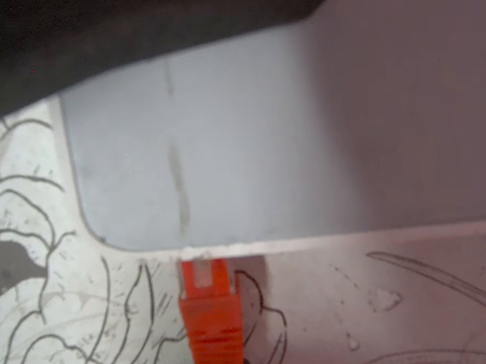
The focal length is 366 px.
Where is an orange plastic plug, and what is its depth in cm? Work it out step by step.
Location: (211, 319)
Edges: (184, 323), (242, 319)
Size in pixels = sqrt((242 - 184)^2 + (323 - 319)^2) = 58 px
Real size ≈ 1.2 cm
Distance = focal length * real size / size in pixels = 366 * 1.2 / 58 = 7.6 cm
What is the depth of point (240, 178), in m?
0.06
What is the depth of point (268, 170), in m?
0.06
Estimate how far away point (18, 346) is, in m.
0.10
